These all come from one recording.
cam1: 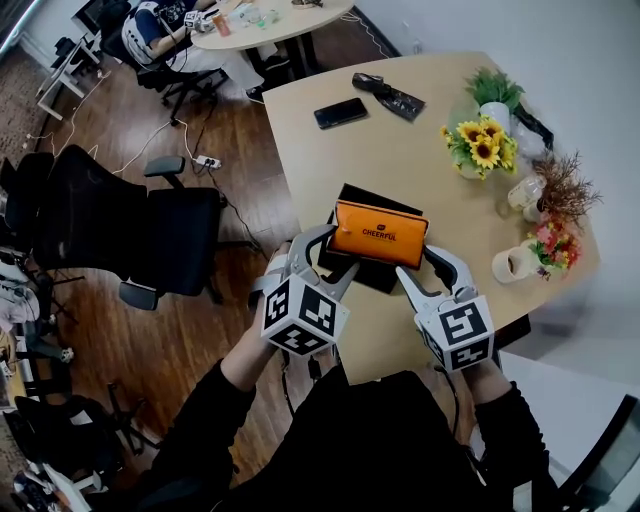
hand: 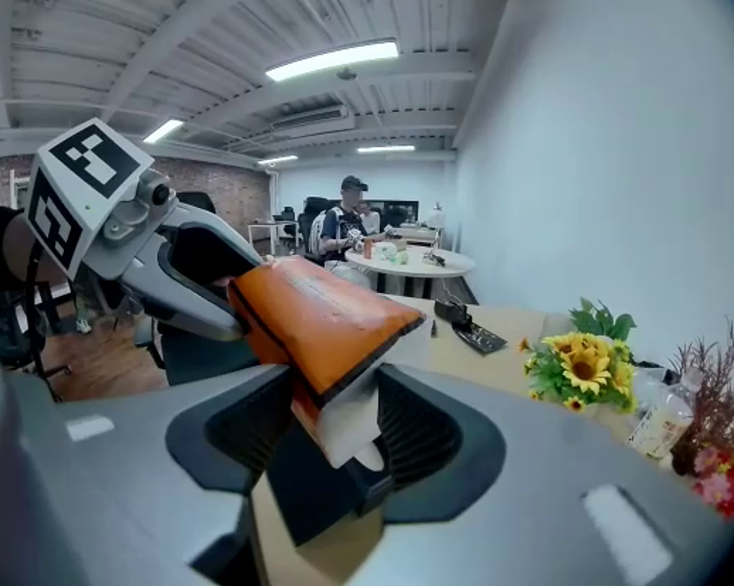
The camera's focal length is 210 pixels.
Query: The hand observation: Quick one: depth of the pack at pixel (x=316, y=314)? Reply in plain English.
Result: The camera is 0.11 m from the pack at pixel (x=316, y=314).
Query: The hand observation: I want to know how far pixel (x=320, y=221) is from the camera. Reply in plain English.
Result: That's 1.94 m.
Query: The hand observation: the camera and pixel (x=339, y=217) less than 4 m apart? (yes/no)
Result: yes
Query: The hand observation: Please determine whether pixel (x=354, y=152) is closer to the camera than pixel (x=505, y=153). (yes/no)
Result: no
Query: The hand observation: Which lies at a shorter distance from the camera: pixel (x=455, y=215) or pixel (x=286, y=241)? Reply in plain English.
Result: Looks like pixel (x=455, y=215).
